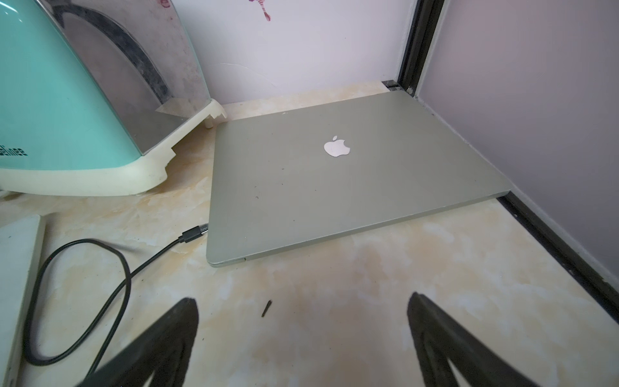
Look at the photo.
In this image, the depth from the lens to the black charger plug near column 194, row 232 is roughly 224 millimetres.
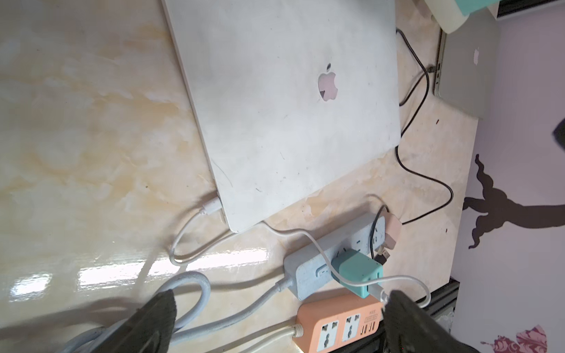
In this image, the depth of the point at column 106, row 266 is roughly 171 millimetres.
